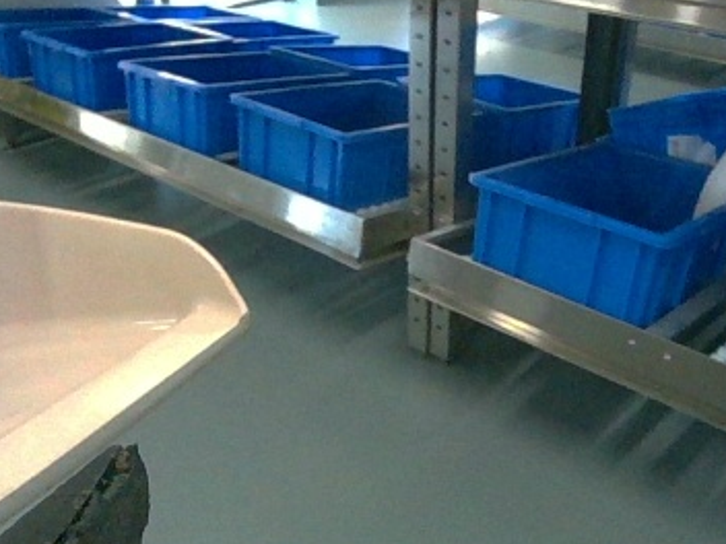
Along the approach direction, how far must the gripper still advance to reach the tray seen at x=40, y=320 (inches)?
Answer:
Approx. 7.0 in
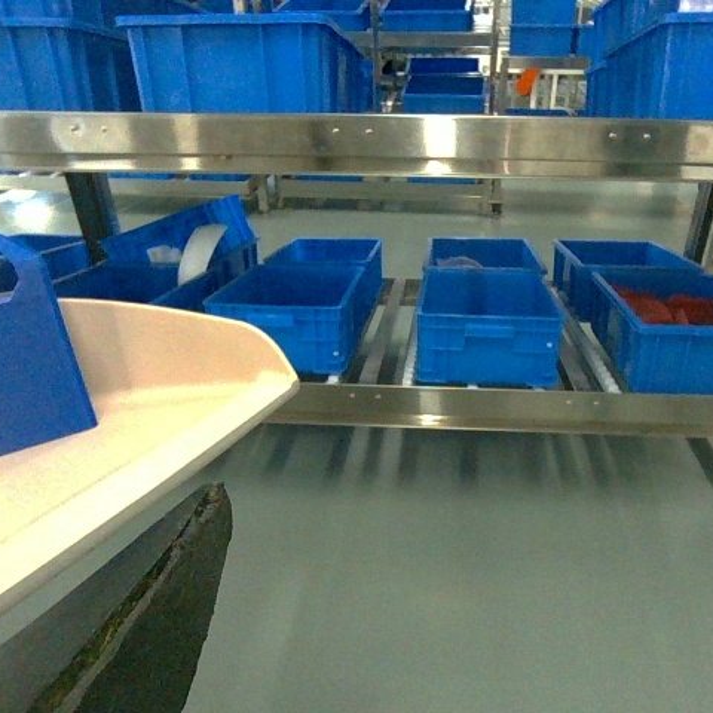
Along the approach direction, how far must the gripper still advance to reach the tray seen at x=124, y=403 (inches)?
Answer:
Approx. 6.6 in
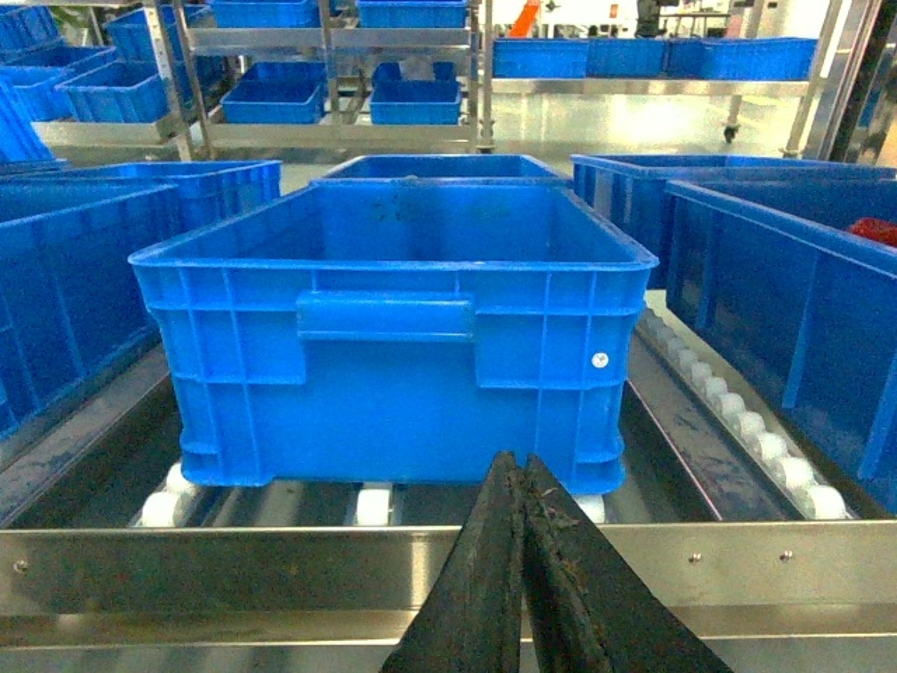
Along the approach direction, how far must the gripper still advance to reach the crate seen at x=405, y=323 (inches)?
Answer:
Approx. 8.2 in
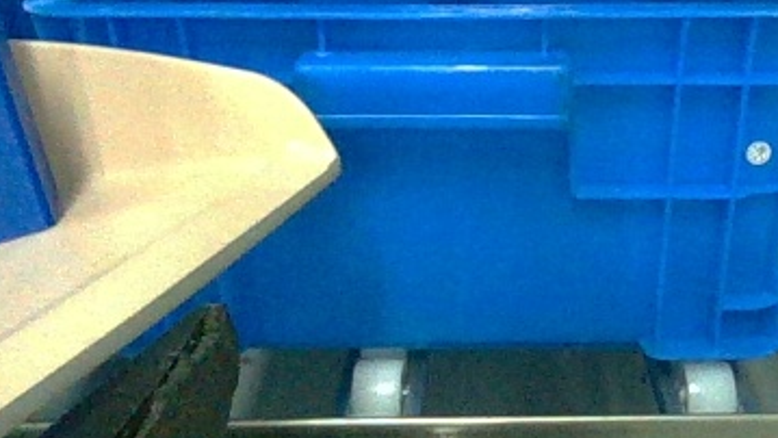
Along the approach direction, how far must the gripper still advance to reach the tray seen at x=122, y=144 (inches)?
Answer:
Approx. 7.5 in
